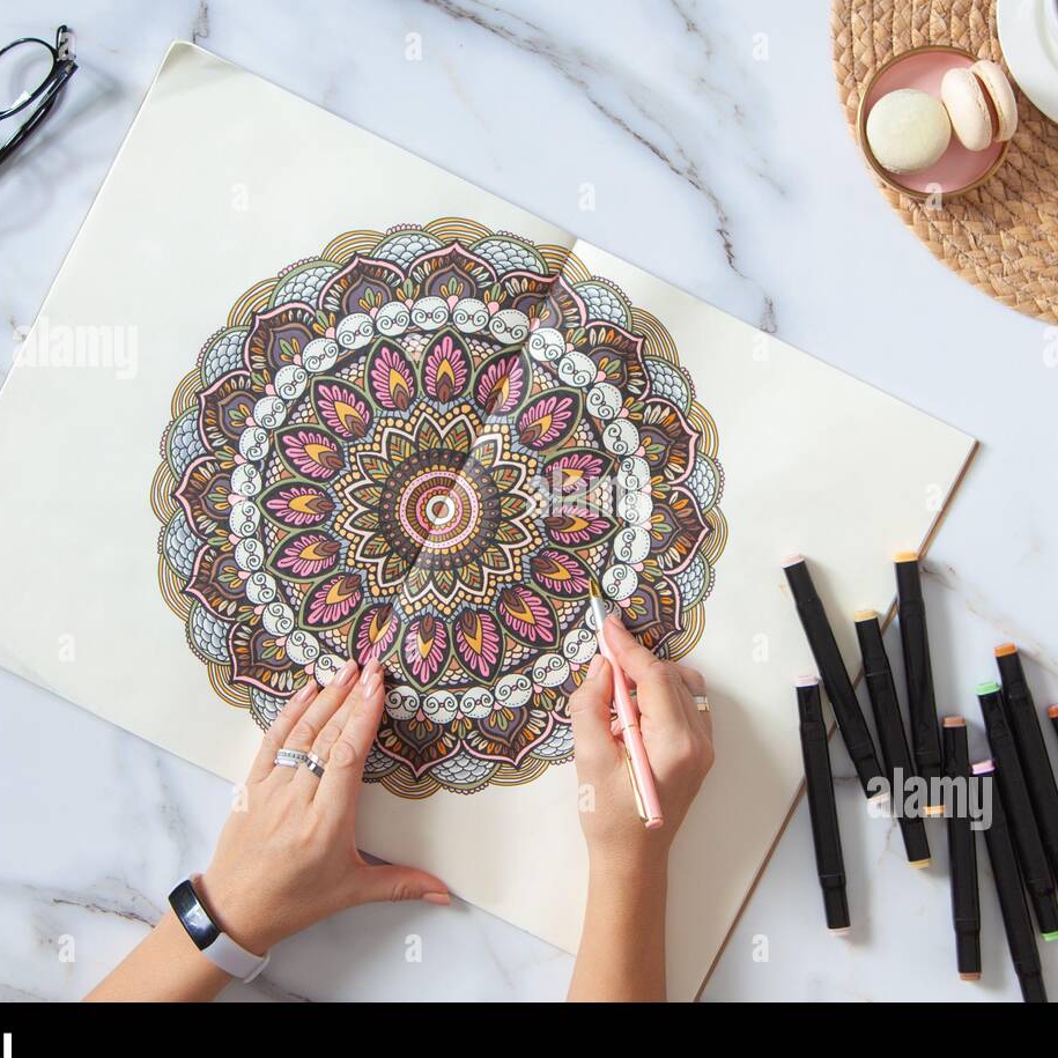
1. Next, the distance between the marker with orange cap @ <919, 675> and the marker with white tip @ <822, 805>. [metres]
0.090
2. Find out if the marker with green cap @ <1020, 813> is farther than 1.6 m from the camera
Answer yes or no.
No
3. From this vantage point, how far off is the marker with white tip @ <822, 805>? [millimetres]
728
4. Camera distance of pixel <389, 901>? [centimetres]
73.2
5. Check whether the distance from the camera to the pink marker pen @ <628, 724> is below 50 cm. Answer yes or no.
No
